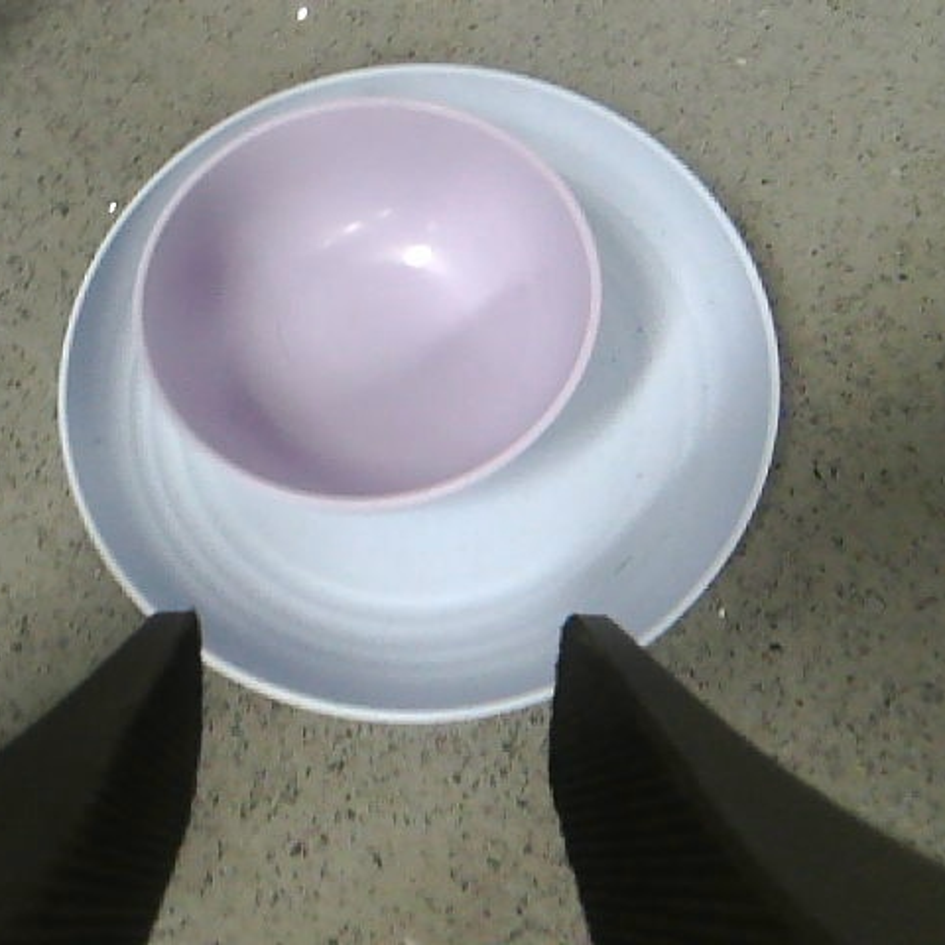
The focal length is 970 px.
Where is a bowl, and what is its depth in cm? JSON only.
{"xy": [369, 284], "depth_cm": 33.8}
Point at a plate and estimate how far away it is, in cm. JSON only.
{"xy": [394, 615], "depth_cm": 30.0}
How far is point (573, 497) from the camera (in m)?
0.31
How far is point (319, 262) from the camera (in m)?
0.34
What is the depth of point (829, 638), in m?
0.30
